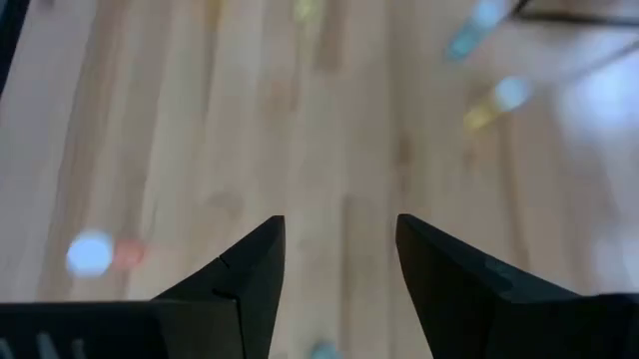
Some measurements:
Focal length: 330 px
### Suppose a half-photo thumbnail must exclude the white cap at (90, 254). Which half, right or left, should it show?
right

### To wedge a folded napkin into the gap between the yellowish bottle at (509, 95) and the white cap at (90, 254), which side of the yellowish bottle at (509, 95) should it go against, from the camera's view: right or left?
left

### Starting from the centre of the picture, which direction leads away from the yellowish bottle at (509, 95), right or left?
left

